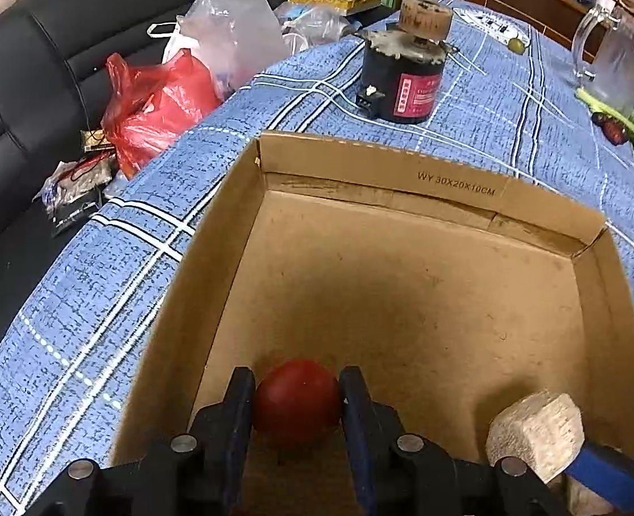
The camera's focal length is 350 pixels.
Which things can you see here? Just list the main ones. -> Cardboard box, red tomato-like object, gripper, pale chunk, plastic bags, dark jar, blue patterned cloth
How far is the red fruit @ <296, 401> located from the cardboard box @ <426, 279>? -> 9.1 centimeters
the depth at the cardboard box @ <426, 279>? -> 16.0 centimeters
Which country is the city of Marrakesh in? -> Marrakesh is in Morocco.
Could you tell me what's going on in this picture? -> A black gripper holds a round red object over an open cardboard box that sits on a blue patterned cloth, with bags and a jar behind it.
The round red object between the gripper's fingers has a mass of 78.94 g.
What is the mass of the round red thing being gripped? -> 78.94 g
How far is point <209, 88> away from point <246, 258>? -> 51.4 centimeters
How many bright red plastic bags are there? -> There is one bright red plastic bag.
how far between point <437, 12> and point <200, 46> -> 54.3 centimeters
